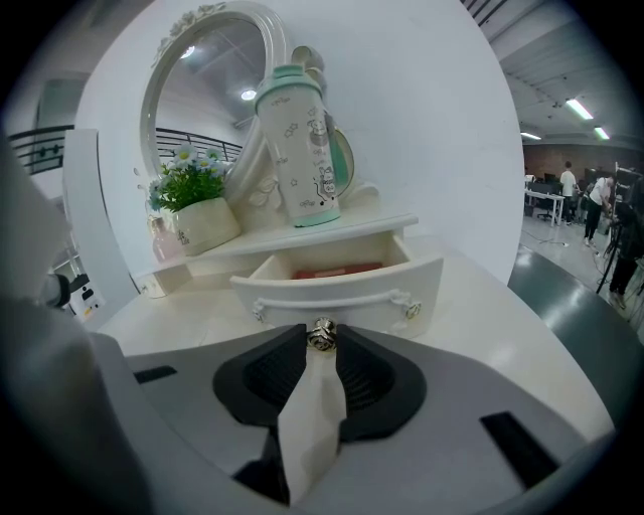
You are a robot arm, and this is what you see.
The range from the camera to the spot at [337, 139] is 20 centimetres.
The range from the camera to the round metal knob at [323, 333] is 10 centimetres.
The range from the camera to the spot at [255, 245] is 17 centimetres.
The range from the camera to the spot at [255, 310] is 12 centimetres.
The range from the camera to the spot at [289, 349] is 9 centimetres.
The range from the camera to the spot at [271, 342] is 8 centimetres.
